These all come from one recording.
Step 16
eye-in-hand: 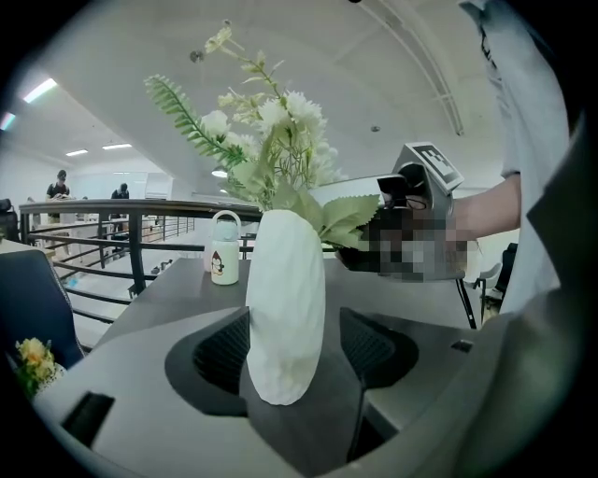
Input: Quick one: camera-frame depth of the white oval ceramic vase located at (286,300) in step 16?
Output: Around 84 mm.
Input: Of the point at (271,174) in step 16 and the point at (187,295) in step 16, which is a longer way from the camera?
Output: The point at (187,295) in step 16 is deeper.
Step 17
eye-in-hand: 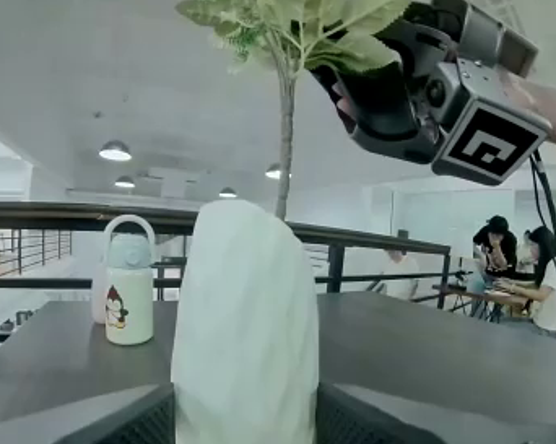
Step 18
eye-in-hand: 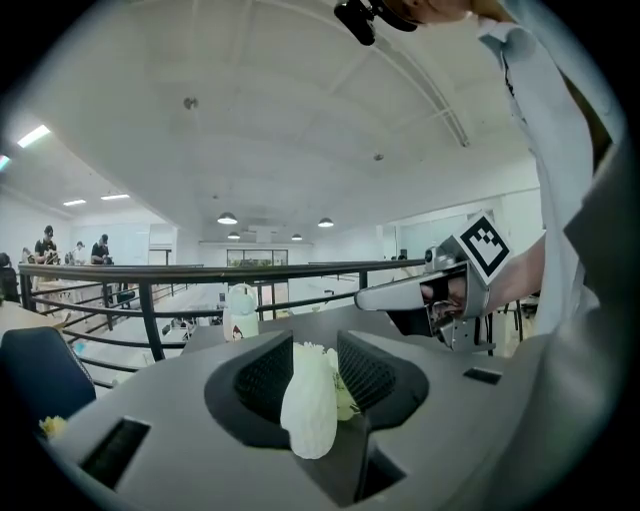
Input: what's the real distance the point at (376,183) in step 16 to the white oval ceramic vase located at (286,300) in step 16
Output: Estimated: 119 mm.
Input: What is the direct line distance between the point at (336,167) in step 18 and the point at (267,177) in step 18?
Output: ~1890 mm
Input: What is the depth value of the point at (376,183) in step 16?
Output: About 111 mm.
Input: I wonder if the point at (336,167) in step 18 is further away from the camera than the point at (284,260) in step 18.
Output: No
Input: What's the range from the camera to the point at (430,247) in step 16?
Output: Somewhere near 101 mm.
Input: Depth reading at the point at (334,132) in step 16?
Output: Depth: 3143 mm.
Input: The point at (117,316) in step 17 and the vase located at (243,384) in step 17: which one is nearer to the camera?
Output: The vase located at (243,384) in step 17.
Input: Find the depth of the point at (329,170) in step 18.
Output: 3749 mm from the camera.
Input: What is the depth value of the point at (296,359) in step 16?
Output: Somewhere near 85 mm.
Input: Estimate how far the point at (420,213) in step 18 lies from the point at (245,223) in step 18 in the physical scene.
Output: Close to 6442 mm.
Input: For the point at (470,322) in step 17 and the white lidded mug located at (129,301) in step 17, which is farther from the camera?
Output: The point at (470,322) in step 17 sits farther back.
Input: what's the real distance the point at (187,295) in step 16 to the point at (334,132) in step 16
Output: Estimated: 4326 mm.
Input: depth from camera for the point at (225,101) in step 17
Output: Estimated at 4208 mm.
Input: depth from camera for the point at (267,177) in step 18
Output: Depth: 3735 mm.
